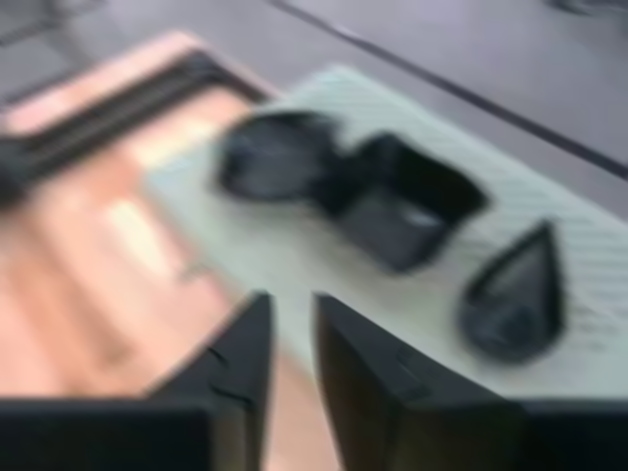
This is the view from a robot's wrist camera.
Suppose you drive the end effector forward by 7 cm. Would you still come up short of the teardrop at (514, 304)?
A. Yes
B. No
A. Yes
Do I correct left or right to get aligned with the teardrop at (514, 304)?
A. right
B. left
A. right
